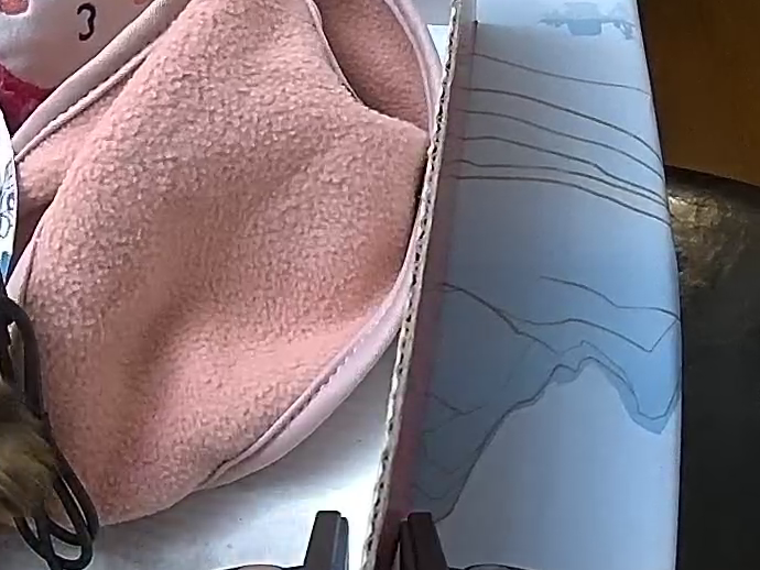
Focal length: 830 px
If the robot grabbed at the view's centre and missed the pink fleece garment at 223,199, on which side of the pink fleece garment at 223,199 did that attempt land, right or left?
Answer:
Right.
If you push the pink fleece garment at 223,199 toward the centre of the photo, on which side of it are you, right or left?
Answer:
Left.
